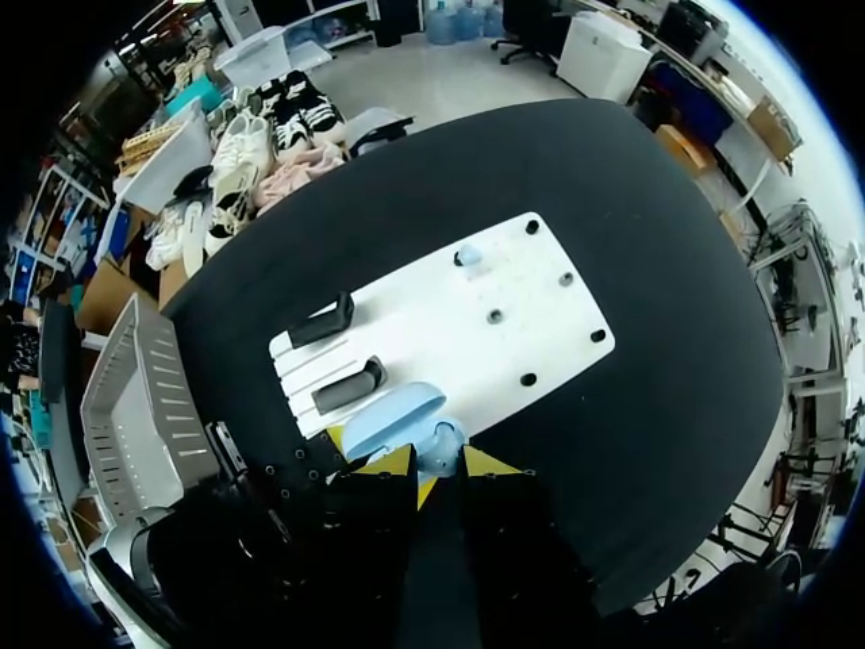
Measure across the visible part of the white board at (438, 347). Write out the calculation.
Physical size ≈ 15.8 cm
Edges: (397, 270), (482, 430)
Size in the image = √((482 − 397)² + (430 − 270)²) = 181 px
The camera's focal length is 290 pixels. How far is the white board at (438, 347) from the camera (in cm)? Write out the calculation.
Depth = focal length × physical size ÷ size in the image = 290 × 15.8 ÷ 181 = 25.3 cm
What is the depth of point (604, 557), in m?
0.21
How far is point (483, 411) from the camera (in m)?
0.23
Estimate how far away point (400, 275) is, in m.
0.25
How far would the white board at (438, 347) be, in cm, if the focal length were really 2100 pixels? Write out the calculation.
Depth = focal length × physical size ÷ size in the image = 2100 × 15.8 ÷ 181 = 183.3 cm
